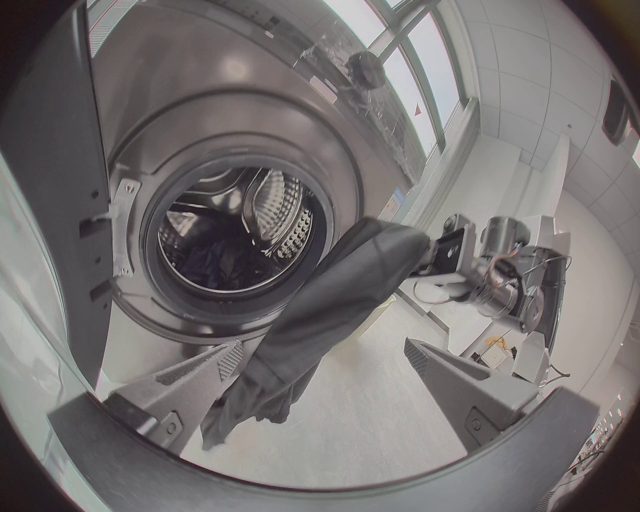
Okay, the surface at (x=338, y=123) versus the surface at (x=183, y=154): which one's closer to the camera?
surface at (x=183, y=154)
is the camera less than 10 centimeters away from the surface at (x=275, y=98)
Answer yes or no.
no
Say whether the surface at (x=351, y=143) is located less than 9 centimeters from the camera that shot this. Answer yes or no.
no
